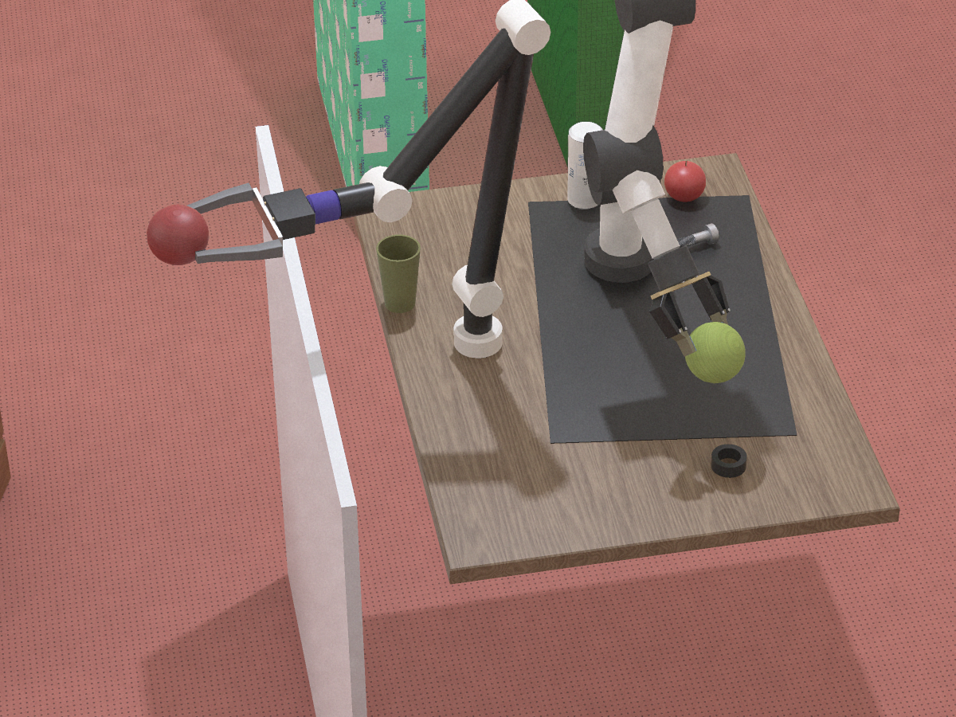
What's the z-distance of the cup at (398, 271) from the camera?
12.9 feet

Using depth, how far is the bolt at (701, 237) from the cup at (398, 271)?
1.6 feet

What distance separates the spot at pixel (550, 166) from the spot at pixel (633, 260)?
5.4 feet

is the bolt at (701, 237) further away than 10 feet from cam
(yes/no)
yes

